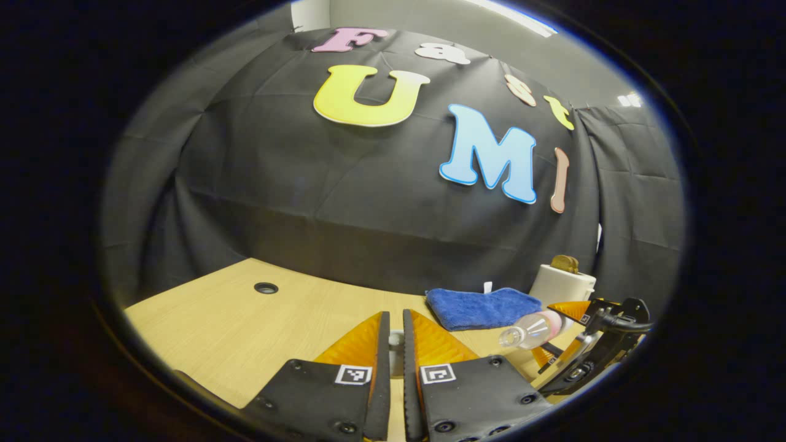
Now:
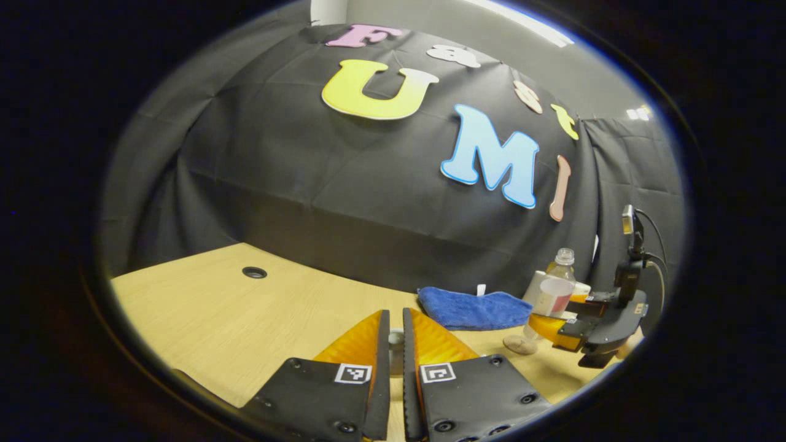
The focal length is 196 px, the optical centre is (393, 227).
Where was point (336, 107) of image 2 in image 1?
[329, 116]
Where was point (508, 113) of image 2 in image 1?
[502, 108]
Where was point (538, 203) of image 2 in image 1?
[539, 197]
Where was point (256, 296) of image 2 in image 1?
[270, 311]
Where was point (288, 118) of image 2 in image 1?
[282, 130]
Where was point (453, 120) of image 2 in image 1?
[448, 121]
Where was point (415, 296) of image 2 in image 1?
[423, 298]
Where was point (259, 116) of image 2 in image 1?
[253, 131]
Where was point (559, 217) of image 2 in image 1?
[560, 209]
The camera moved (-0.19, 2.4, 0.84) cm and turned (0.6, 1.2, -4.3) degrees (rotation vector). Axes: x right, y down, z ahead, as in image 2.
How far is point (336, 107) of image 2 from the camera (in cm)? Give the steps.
Same point in image 1: (329, 116)
Lens distortion: too large to triangulate
Estimated depth ≈ 45.6 cm
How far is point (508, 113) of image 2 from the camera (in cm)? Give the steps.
Same point in image 1: (502, 108)
Lens distortion: too large to triangulate
Estimated depth ≈ 54.3 cm
